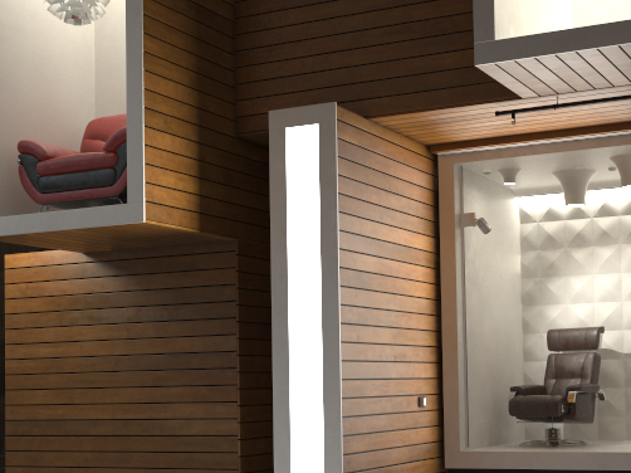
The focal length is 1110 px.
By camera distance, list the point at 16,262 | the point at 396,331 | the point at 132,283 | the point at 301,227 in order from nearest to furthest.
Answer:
the point at 301,227 → the point at 396,331 → the point at 132,283 → the point at 16,262

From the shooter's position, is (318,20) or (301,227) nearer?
(301,227)

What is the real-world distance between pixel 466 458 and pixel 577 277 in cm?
240

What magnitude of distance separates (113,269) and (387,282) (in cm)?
245

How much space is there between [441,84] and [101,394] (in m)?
3.89

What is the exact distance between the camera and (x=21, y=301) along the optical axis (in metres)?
10.1

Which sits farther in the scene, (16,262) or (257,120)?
(16,262)

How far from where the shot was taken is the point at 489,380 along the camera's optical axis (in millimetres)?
9926

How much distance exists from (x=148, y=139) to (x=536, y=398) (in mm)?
4010

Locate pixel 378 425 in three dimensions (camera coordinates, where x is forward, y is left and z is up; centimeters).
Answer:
(835, -48, -143)

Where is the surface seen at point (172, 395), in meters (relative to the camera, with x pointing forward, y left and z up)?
(9.19, 1.16, -1.30)

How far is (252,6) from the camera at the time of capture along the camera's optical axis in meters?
9.21

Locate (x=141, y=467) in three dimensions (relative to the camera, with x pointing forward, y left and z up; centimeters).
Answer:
(928, 143, -191)

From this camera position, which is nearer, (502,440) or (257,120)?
(257,120)

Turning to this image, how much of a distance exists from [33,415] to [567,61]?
5.64 meters

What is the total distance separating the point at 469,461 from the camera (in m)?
9.17

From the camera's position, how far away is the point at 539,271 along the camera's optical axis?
10796 mm

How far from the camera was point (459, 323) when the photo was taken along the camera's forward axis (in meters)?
9.41

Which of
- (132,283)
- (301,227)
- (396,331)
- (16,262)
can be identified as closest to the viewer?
(301,227)

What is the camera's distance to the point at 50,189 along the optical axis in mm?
8710

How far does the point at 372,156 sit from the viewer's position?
861 centimetres

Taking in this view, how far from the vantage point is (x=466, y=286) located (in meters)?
9.61

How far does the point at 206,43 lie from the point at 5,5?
5.27 feet
